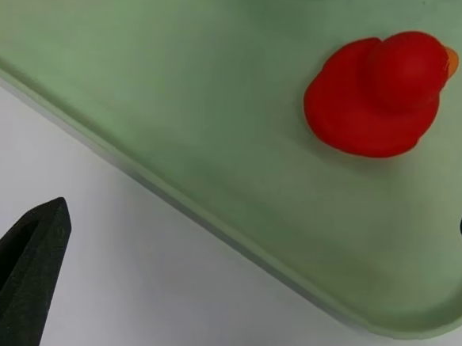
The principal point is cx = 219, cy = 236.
What is the position of the red rubber duck in m, measured from the camera along the axes x right, y down, z forward?
Answer:
(0.054, -0.049, 0.181)
